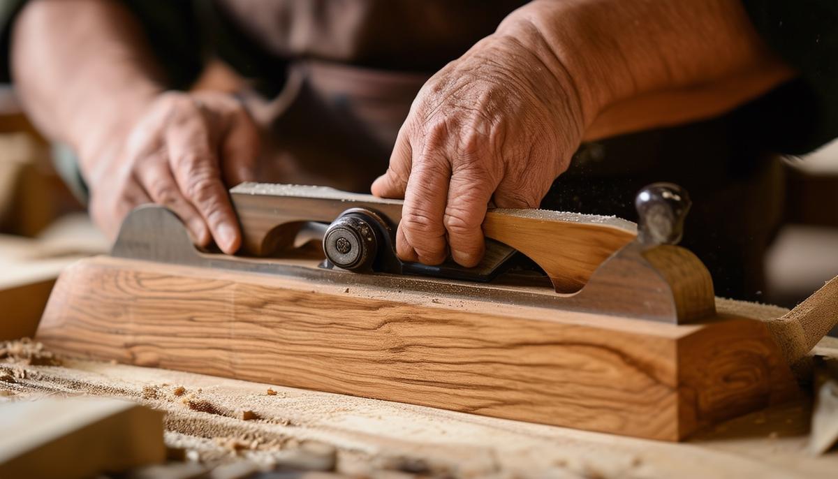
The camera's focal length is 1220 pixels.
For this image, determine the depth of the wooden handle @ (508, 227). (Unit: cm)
61.2
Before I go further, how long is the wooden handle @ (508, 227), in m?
0.200
